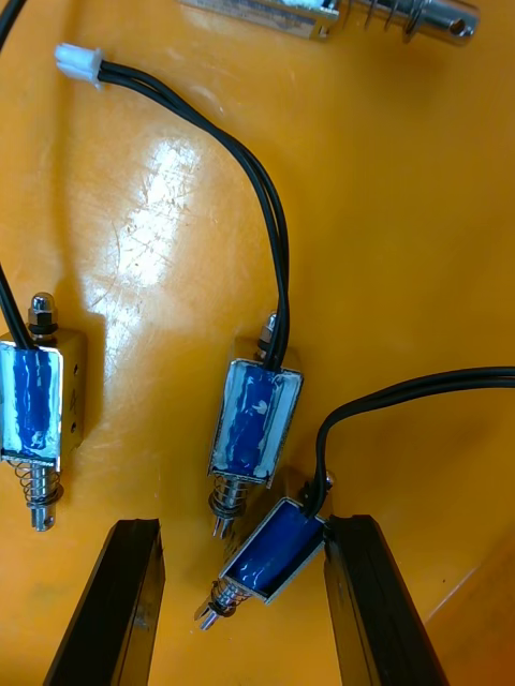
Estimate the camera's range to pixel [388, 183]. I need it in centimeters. 8.6 cm
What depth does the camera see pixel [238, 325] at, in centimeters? 9.8 cm
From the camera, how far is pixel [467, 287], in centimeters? 9.0 cm
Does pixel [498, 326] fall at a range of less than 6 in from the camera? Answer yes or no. yes
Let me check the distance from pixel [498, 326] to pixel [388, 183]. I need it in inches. 1.6 in
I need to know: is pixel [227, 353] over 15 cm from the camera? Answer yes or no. no
